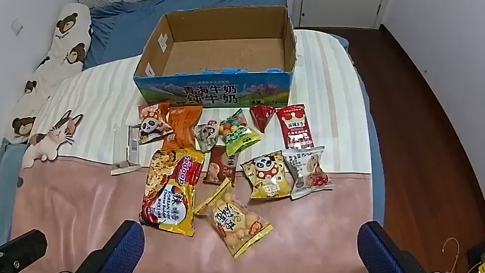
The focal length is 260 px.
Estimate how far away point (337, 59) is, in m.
0.653
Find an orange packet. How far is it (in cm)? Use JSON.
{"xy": [183, 118], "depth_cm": 56.5}
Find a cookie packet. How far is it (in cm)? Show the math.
Position in the image: (241, 227)
Endpoints: (212, 194), (254, 243)
Size in pixels = √((254 − 212)² + (243 − 194)²) = 65 px
Actual size ≈ 12.4 cm
Depth = focal length × actual size / size in pixels = 260 × 12.4 / 65 = 49.6 cm
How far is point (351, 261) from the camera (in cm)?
45.0
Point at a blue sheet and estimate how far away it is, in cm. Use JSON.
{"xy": [122, 27], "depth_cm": 110.5}
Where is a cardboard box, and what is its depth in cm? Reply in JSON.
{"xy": [227, 56], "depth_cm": 66.7}
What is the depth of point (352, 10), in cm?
174.4
